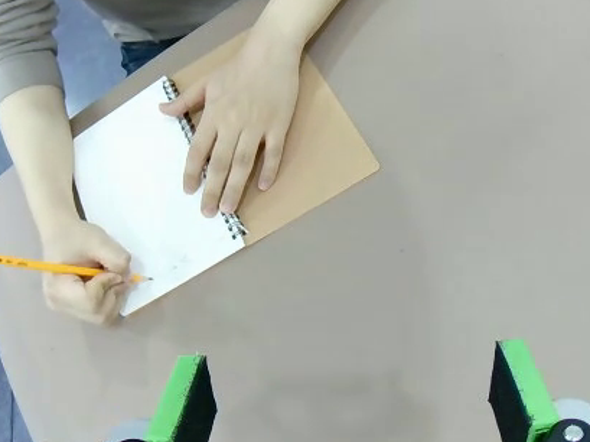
<question>What depth would a depth sensor at the camera report for the spot at (x=586, y=226)? Round it.</question>
<answer>39 cm</answer>
<question>Give me the depth of the pencil at (x=45, y=265). Round it.</question>
<answer>42 cm</answer>
<question>Quick one: depth of the spot at (x=106, y=70)? Round it.</question>
<answer>168 cm</answer>
